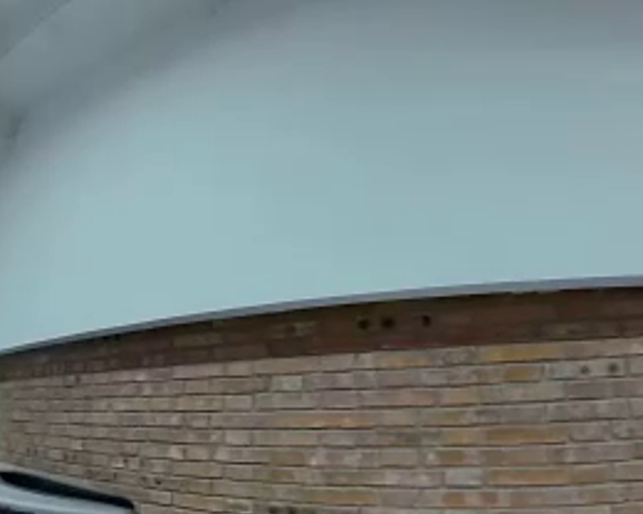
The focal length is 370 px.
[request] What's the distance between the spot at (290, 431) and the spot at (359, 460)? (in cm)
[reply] around 23 centimeters
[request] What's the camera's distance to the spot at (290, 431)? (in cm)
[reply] around 104 centimeters
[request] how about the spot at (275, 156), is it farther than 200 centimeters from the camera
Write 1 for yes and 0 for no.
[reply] 0
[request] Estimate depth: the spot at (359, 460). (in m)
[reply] around 0.93 meters
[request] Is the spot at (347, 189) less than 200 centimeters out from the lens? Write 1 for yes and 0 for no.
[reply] 1
